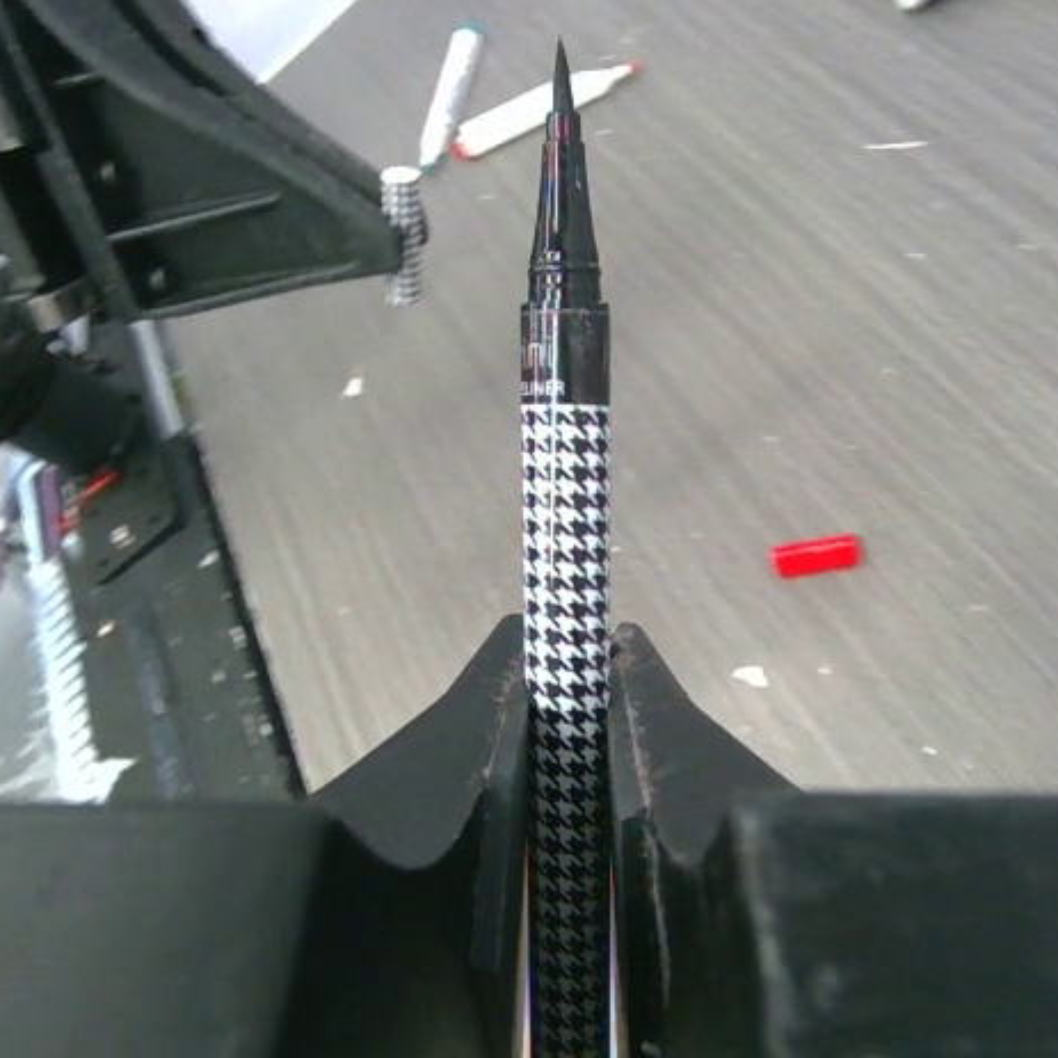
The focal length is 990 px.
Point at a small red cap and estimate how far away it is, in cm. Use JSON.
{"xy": [830, 554], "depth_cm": 36.0}
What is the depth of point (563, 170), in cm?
10.3
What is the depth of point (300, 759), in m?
0.45
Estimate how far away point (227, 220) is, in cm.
26.5
